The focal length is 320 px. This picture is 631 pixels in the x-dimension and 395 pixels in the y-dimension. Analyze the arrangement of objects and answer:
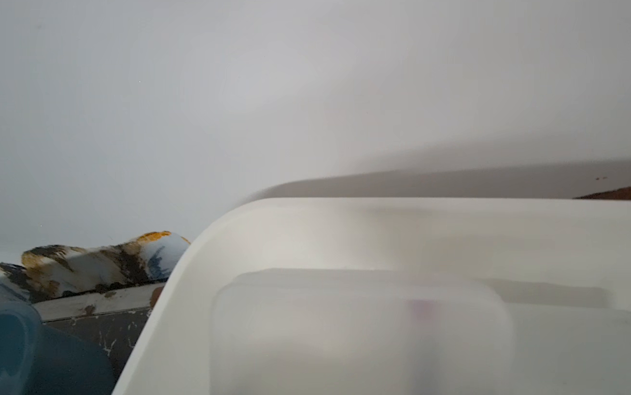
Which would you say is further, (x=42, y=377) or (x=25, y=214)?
(x=25, y=214)

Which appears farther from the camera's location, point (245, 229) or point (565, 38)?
point (245, 229)

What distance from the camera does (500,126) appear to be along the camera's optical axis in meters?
0.154

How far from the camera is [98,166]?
0.219 metres

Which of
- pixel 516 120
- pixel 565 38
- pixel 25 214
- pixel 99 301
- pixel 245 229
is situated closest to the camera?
pixel 565 38

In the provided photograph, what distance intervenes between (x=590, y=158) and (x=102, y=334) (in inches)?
14.06

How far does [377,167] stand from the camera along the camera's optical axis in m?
0.185

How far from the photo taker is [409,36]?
5.20 inches

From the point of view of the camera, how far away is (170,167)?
0.689 feet

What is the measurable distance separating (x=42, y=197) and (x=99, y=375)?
12.1cm

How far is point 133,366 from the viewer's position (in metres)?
0.158

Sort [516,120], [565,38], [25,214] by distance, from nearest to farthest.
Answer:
1. [565,38]
2. [516,120]
3. [25,214]

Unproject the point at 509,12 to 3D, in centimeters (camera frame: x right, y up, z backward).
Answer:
(7.5, 6.6, -12.0)

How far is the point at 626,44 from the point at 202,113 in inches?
7.59

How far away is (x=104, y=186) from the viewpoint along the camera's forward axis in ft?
0.764

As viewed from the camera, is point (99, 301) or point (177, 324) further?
point (99, 301)

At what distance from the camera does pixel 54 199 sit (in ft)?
0.828

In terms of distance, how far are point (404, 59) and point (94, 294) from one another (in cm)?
33.1

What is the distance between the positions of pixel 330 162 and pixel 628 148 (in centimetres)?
15.8

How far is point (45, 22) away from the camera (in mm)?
153

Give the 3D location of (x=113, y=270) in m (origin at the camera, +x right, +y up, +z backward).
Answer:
(-0.177, -0.062, -0.313)

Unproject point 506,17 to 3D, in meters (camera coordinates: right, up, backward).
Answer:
(0.074, 0.065, -0.121)

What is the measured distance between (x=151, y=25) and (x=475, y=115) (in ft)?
0.483
